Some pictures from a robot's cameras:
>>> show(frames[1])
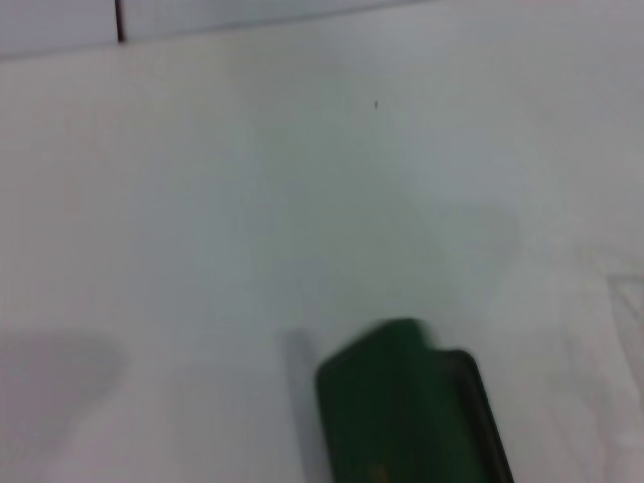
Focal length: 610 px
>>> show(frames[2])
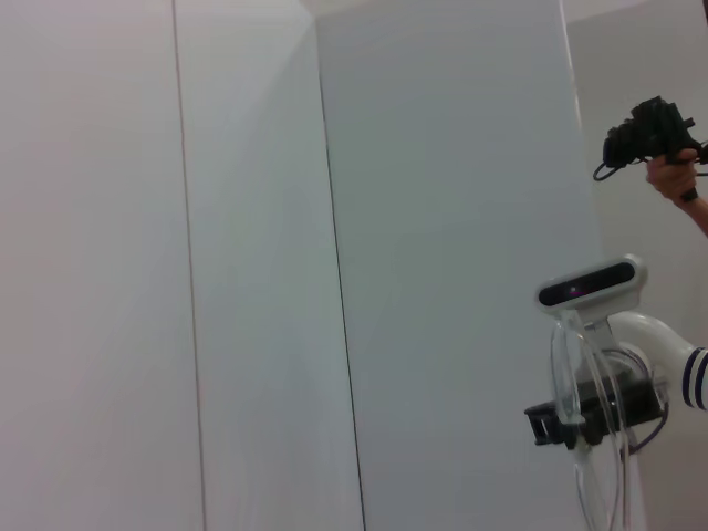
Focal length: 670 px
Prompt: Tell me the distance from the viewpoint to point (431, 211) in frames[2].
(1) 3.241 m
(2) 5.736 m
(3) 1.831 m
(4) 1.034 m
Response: 4

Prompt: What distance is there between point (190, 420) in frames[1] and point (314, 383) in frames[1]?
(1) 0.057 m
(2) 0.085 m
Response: 1

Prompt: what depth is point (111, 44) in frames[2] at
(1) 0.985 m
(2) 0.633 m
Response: 2

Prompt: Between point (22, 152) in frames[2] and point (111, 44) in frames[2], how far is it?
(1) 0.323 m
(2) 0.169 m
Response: 2

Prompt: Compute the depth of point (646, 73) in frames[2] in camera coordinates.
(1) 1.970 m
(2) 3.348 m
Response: 1

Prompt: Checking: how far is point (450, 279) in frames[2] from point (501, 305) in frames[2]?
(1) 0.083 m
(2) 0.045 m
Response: 1

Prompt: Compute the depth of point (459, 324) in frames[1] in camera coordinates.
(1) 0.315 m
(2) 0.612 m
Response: 1

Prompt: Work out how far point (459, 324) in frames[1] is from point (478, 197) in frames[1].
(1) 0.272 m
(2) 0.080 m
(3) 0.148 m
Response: 2

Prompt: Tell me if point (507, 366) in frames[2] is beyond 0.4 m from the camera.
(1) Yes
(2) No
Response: 1

